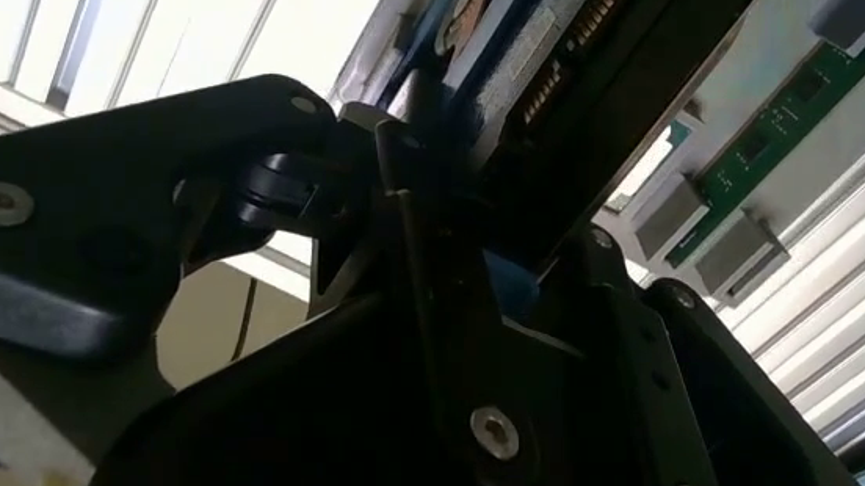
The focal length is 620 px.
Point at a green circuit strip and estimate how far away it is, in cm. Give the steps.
Position in the image: (829, 74)
Opposite edges: (772, 98), (807, 134)
Size in pixels = √((807 − 772)² + (134 − 98)²) = 50 px
Real size ≈ 2.0 cm
Distance from the camera = focal length × real size ÷ size in pixels = 620 × 2.0 ÷ 50 = 24.8 cm
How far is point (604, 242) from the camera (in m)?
0.12
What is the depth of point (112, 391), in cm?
6.2
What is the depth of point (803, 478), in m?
0.08
